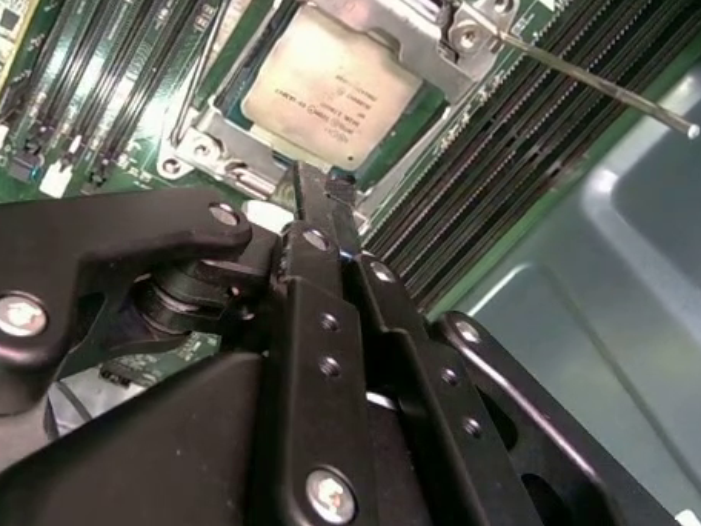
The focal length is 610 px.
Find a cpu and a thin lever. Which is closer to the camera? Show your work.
Cpu: at (334, 97), depth ≈ 17.7 cm
Thin lever: at (597, 80), depth ≈ 13.4 cm
Compare the depths: 13.4 < 17.7
Answer: thin lever
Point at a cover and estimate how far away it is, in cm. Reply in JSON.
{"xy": [380, 5], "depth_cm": 16.3}
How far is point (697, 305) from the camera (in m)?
0.154
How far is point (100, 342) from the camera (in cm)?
10.1
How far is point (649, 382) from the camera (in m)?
0.155
